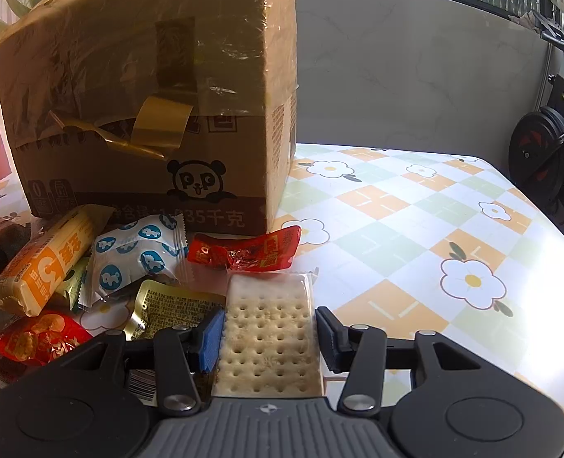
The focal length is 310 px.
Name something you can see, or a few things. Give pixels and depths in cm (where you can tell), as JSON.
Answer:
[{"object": "taped cardboard box", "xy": [148, 104], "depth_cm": 15.7}, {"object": "clear-wrapped cracker pack", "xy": [269, 334]}, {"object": "red sachet", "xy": [246, 252], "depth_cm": 21.6}, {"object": "orange bar", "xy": [45, 268], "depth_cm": 15.1}]

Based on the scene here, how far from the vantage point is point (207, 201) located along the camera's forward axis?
0.23m

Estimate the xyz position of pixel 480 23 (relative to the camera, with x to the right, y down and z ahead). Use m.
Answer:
(0.987, -1.022, 1.024)

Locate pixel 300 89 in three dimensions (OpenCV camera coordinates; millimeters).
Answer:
(89, -652, 1338)

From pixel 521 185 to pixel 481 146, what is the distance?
0.32 meters

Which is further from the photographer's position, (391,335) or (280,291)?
(391,335)

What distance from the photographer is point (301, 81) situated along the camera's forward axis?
1.31 meters

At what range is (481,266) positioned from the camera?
204 millimetres

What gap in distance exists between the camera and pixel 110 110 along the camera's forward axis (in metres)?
0.19

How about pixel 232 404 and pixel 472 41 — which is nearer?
pixel 232 404

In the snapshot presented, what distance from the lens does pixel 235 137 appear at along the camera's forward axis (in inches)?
7.95

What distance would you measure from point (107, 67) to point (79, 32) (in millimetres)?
43

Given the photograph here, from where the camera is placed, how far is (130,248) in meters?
0.18

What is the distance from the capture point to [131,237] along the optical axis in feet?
0.63

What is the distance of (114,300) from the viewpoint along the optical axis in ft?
0.60

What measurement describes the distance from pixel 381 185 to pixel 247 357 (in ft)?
0.87

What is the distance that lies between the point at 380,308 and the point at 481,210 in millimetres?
197

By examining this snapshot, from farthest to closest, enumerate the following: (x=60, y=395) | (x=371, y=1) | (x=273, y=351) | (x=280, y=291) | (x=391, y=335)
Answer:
(x=371, y=1), (x=391, y=335), (x=280, y=291), (x=273, y=351), (x=60, y=395)
